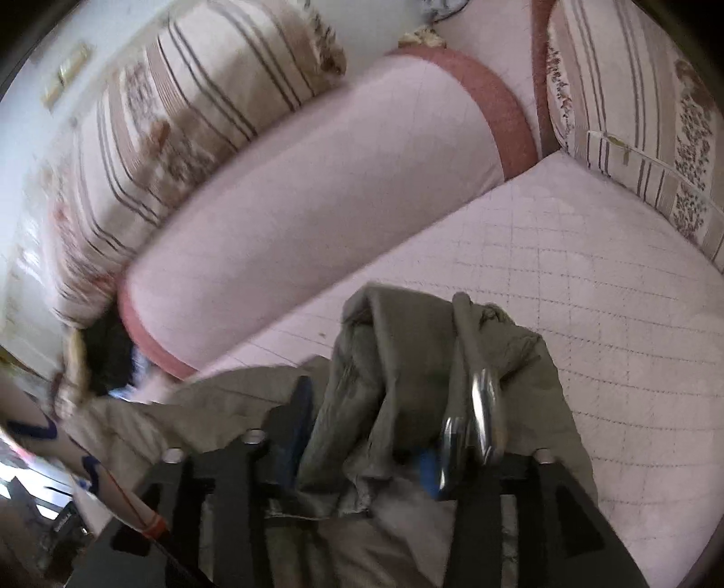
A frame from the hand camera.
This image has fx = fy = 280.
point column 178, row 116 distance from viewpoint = 9.2 inches.
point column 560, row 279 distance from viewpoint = 9.3 inches.
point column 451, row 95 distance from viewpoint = 11.5 inches.
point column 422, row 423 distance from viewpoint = 3.4 inches.
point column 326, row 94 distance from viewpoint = 12.5 inches.
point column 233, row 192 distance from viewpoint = 12.9 inches.
